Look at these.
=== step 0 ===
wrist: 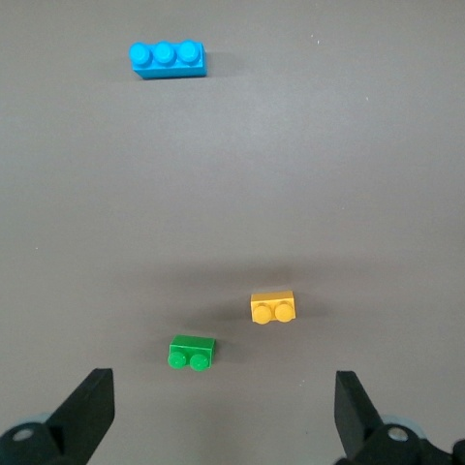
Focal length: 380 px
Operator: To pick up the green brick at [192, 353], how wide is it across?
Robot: ~2.5 inches
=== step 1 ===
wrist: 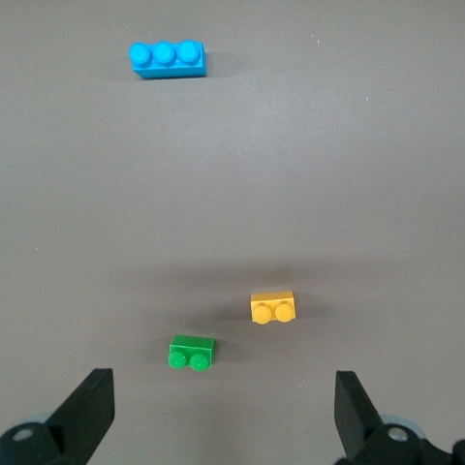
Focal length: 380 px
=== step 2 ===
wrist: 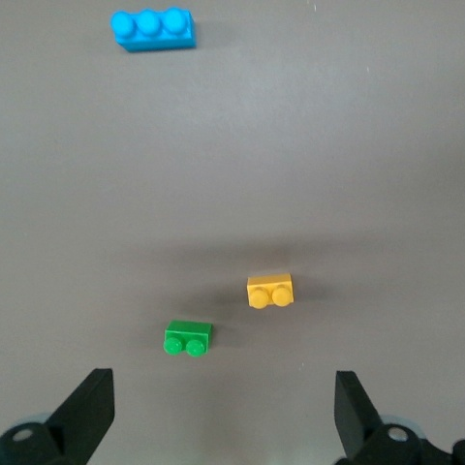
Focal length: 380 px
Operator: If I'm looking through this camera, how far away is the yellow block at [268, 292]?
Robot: ~20.5 inches
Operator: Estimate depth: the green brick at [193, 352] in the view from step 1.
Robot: ~20.9 inches
